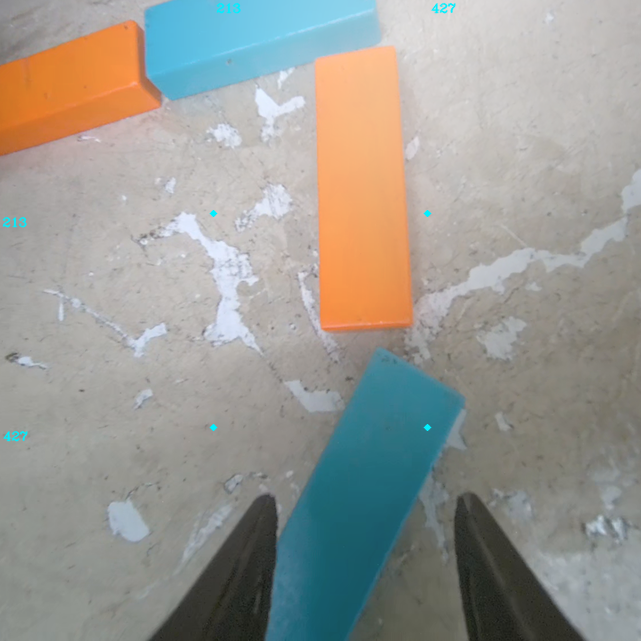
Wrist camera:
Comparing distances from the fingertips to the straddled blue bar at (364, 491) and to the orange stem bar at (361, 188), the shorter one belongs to the straddled blue bar.
